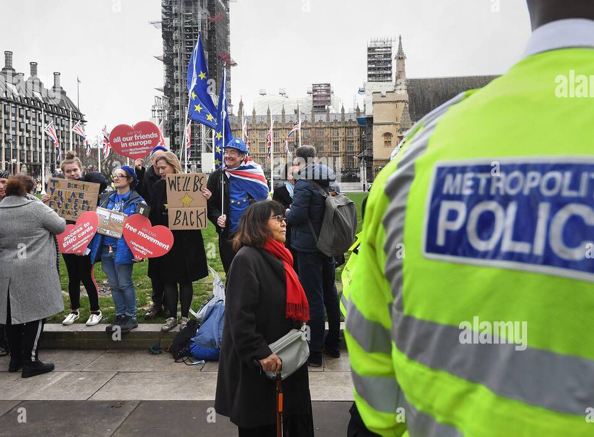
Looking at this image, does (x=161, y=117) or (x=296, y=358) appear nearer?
(x=296, y=358)

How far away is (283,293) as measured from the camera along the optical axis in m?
3.40

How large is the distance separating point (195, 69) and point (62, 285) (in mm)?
4776

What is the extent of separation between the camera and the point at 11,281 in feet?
18.5

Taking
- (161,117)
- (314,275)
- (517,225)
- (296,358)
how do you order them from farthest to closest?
1. (161,117)
2. (314,275)
3. (296,358)
4. (517,225)

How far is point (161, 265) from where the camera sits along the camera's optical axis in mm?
6815

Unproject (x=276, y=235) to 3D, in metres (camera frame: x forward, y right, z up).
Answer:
(3.51, -0.13, -0.11)

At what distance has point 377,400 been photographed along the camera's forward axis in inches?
52.2

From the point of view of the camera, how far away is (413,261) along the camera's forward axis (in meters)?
1.14

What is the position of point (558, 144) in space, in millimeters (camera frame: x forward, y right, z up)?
(974, 475, 134)

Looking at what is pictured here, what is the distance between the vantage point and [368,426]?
53.1 inches

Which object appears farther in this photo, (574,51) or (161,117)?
(161,117)

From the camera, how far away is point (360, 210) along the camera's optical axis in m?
22.8

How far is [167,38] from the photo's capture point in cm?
7367

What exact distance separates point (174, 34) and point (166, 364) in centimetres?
7144

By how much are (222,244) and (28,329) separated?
2326mm

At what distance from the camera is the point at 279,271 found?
342 centimetres

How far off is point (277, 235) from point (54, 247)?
11.6 feet

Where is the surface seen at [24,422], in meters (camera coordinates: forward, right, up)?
(4.47, -2.19, -1.64)

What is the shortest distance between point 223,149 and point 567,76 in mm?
6534

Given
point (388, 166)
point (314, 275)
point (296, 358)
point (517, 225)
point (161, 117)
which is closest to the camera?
point (517, 225)

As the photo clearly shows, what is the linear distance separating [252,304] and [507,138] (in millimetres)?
2373

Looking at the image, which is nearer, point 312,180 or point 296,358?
point 296,358
